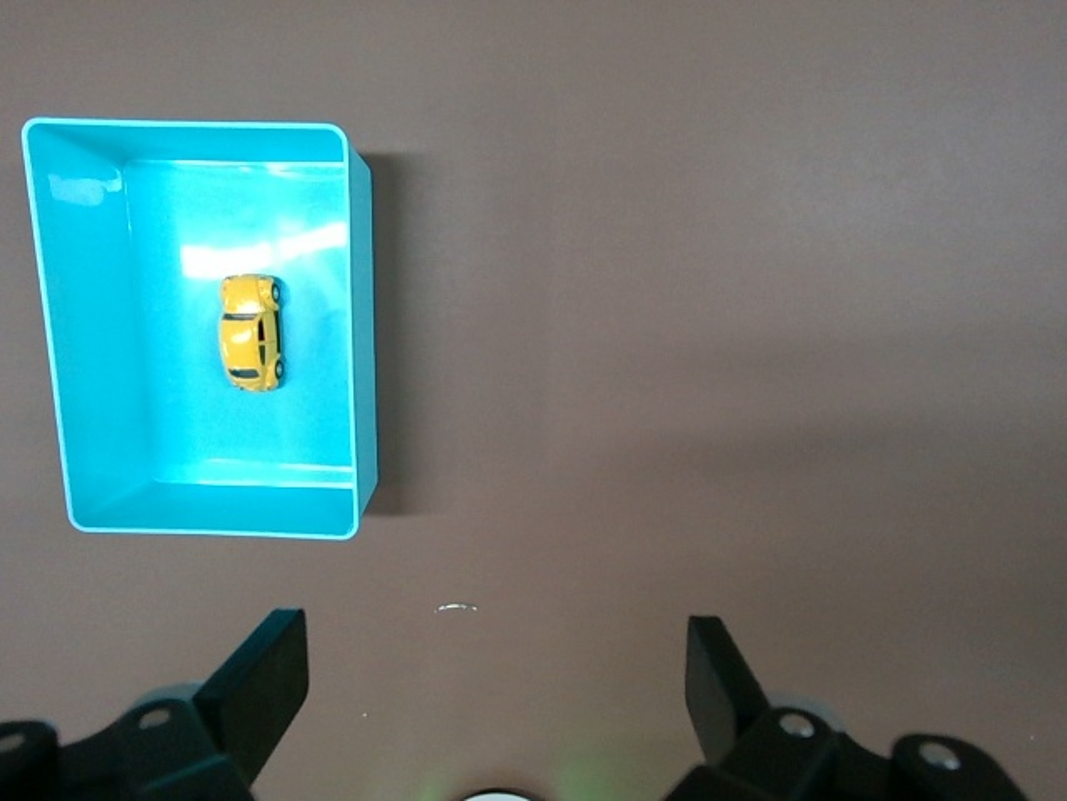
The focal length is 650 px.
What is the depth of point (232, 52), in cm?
55.0
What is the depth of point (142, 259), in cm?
58.5
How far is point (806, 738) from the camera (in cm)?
10.2
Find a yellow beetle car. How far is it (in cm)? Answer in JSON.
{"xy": [250, 342], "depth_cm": 56.2}
